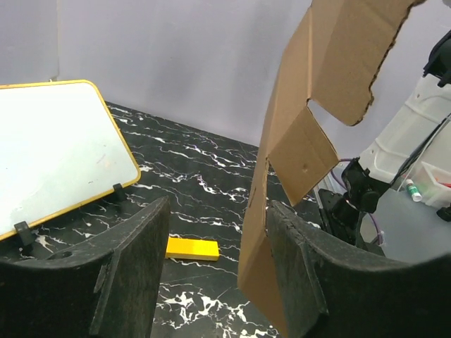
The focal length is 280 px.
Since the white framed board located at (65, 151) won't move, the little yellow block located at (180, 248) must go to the left in the image to meet it.
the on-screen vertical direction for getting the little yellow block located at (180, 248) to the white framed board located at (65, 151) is up
